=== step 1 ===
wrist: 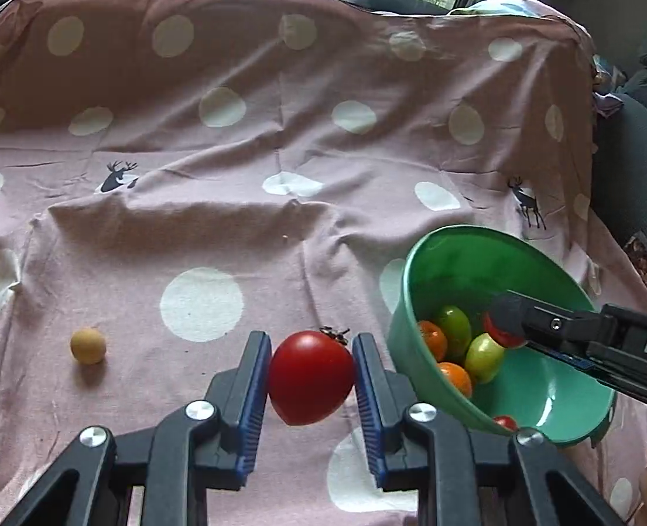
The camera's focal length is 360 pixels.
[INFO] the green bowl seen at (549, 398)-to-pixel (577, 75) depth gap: 0.242 m
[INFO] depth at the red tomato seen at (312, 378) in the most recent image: 0.105 m
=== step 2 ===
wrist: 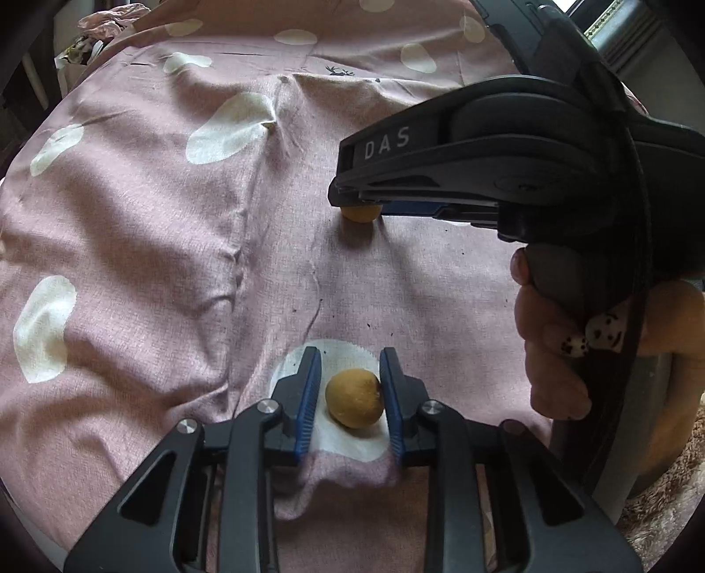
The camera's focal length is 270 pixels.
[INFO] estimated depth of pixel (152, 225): 0.099 m
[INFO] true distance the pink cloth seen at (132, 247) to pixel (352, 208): 0.125 m
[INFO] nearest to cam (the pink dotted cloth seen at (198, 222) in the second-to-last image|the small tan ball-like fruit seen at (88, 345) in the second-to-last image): the small tan ball-like fruit
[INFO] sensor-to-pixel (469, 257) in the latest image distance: 0.195 m
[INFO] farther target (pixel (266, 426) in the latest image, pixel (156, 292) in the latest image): pixel (156, 292) in the latest image
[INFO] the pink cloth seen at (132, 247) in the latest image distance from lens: 0.097 m
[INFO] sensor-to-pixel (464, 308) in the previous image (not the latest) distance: 0.329 m
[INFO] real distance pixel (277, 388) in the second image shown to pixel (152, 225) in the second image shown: 0.095 m
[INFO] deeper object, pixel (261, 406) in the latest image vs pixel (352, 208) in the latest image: pixel (352, 208) in the latest image
